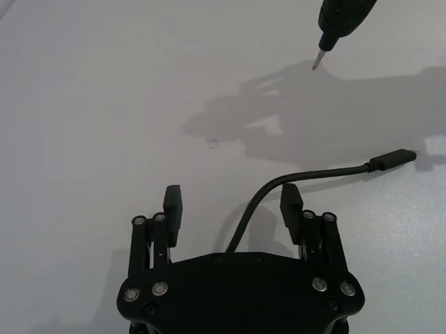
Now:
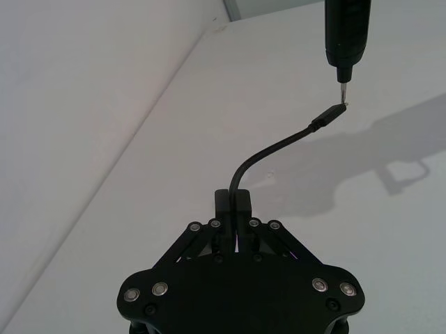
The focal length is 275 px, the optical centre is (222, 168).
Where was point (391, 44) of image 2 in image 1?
out of view
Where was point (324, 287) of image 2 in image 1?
on the gripper
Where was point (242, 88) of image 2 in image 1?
out of view
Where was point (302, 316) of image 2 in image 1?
on the gripper
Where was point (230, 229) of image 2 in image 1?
moved
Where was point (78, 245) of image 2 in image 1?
out of view
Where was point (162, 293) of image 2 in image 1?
on the gripper
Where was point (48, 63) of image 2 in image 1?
out of view
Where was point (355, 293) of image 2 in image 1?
on the gripper
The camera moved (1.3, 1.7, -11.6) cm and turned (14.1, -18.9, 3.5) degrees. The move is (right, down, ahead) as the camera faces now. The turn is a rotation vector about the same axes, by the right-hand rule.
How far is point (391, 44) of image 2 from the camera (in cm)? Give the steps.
In image 1: out of view, so can't triangulate
Depth ≈ 40.4 cm
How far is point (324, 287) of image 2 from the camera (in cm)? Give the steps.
In image 1: it moves with the camera, so can't triangulate
Depth ≈ 10.9 cm
